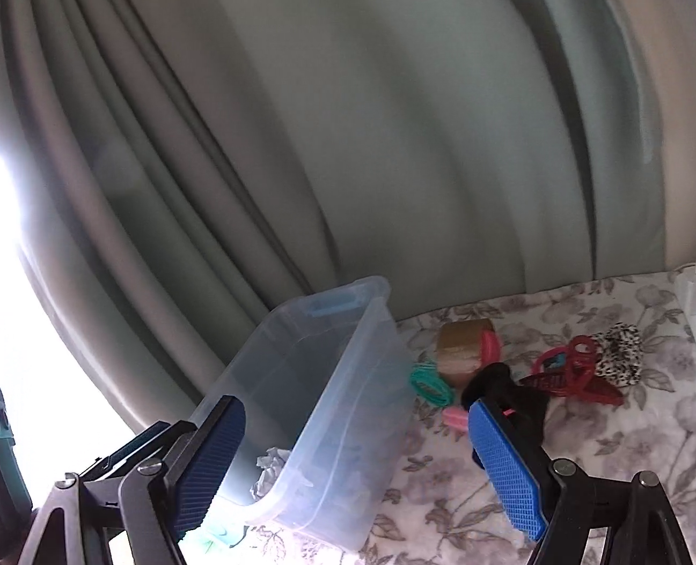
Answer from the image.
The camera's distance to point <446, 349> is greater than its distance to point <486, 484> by 10 cm.
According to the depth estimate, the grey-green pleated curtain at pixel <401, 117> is 35 cm from the camera.
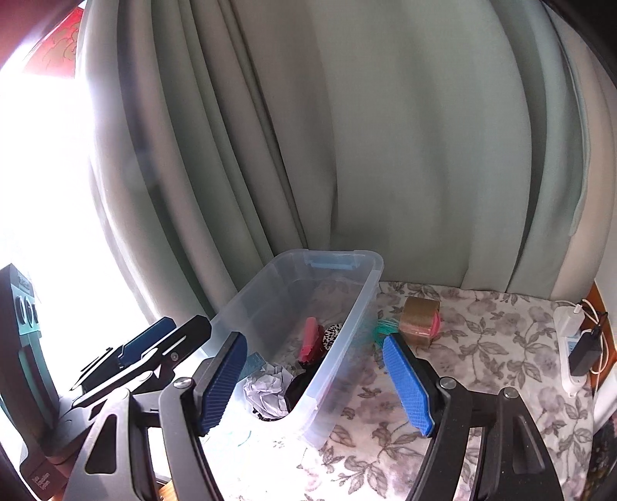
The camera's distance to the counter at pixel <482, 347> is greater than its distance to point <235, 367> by 22 cm.
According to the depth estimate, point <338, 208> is 47 cm from the camera.
